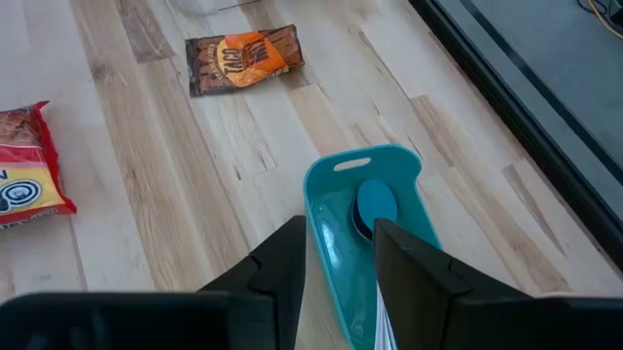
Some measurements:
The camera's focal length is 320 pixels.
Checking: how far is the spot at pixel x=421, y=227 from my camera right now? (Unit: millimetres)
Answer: ~270 mm
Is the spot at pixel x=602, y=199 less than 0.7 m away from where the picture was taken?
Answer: Yes
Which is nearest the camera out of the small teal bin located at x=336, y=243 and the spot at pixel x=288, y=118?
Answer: The small teal bin located at x=336, y=243
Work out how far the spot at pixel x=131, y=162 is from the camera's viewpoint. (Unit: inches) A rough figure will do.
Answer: ~11 in
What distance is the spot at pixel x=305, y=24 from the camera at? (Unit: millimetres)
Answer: ~389 mm
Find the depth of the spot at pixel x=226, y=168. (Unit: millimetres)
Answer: ~296 mm
